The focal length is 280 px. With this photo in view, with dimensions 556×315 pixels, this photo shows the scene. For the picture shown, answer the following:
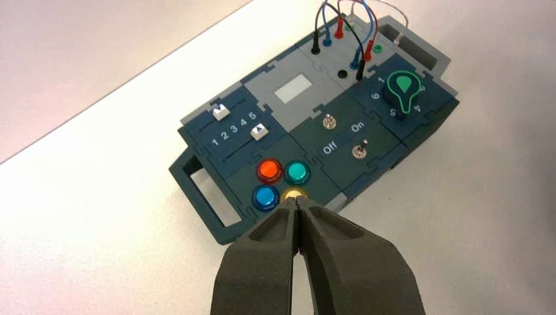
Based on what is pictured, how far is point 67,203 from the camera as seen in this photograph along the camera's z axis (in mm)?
447

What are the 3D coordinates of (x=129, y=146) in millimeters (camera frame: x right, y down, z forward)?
(-250, -20, 477)

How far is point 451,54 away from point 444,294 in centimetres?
39.2

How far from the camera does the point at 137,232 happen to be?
42.2 centimetres

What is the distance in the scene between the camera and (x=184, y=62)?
534 millimetres

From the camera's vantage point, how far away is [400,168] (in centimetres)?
42.6

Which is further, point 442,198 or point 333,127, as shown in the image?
point 442,198

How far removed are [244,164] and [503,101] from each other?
0.431 metres

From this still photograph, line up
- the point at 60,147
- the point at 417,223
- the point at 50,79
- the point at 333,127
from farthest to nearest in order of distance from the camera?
the point at 60,147
the point at 50,79
the point at 417,223
the point at 333,127

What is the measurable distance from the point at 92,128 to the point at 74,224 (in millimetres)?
165

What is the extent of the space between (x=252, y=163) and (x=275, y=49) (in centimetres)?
27.6

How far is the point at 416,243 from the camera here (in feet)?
1.265

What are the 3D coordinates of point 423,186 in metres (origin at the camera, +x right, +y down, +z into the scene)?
(0.215, 0.041, 0.414)

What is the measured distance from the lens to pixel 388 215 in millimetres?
403

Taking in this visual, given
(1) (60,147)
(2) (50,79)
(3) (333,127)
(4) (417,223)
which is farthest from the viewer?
(1) (60,147)

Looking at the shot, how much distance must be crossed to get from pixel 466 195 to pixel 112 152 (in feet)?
1.828

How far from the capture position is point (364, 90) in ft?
1.242

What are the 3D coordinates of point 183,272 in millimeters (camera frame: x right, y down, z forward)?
(-132, 160, 396)

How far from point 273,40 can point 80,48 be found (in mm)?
319

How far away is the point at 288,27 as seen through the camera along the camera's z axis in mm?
545

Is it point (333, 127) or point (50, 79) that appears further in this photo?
point (50, 79)

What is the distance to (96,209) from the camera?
440 mm
